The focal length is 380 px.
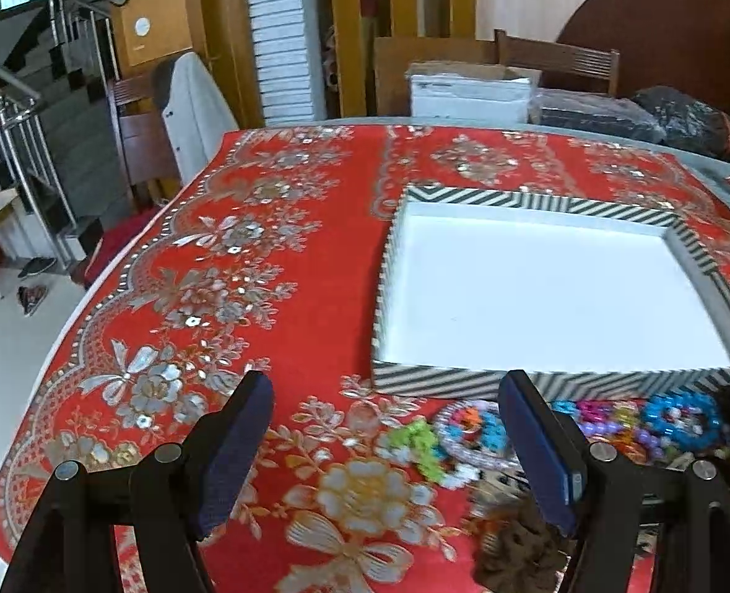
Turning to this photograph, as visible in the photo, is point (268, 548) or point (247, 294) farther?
point (247, 294)

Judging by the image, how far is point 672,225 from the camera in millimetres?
335

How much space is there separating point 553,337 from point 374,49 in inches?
40.39

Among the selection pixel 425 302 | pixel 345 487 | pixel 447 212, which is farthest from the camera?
pixel 447 212

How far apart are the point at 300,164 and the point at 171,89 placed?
793mm

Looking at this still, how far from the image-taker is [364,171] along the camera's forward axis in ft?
1.652

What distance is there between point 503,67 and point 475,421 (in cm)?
95.5

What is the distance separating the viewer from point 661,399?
205mm

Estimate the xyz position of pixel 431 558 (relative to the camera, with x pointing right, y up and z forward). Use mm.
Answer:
(33, -142, 168)

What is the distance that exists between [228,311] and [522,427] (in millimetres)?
283

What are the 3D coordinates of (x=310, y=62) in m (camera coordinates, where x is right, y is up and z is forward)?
(-0.187, 0.750, 1.054)

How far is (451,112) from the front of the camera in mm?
722

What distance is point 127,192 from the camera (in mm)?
1175

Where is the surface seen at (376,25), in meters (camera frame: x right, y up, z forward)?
(0.024, 0.881, 1.013)

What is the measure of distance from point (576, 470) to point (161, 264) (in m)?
0.423

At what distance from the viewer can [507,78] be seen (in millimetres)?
809

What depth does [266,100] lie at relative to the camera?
1.138 meters

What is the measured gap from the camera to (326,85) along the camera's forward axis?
1.209 metres

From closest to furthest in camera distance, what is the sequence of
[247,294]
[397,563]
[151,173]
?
[397,563] < [247,294] < [151,173]

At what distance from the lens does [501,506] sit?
0.185 metres

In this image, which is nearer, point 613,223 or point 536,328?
point 536,328

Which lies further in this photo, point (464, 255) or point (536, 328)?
point (464, 255)

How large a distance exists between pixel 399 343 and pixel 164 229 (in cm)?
34.4
